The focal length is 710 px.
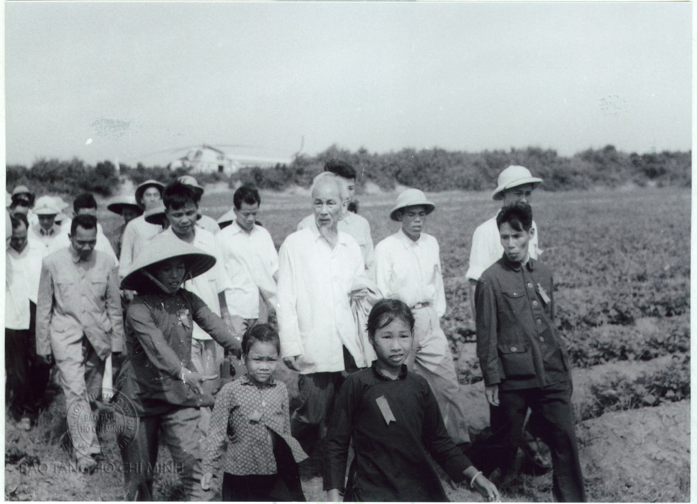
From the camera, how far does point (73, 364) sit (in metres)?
4.62

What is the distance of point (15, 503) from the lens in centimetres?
447

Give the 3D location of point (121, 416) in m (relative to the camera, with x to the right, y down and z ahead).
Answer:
(-1.32, 0.96, 4.14)

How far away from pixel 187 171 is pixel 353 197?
1277mm

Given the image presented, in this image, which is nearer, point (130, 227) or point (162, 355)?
point (162, 355)

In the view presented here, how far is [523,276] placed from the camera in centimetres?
419

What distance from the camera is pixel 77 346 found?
4.64m

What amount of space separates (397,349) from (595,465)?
2.09 m

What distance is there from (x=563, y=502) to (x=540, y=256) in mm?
4922

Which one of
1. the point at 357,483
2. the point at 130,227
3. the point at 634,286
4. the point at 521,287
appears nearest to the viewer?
the point at 357,483

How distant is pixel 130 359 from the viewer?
3.86 metres

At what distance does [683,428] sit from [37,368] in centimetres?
468

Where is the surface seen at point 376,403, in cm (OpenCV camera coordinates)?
(13, 73, 341)

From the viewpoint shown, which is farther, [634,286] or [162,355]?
[634,286]

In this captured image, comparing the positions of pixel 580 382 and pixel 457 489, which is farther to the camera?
pixel 580 382

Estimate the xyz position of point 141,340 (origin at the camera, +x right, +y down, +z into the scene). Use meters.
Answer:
(-1.09, 0.47, 3.77)

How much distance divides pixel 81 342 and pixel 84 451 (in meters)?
0.69

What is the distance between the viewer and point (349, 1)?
4.89 meters

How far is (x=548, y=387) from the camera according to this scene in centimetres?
405

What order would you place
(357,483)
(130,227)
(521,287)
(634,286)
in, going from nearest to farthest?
(357,483) < (521,287) < (130,227) < (634,286)

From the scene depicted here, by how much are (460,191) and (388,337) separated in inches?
177

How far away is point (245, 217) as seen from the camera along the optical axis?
202 inches

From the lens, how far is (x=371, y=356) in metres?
4.38
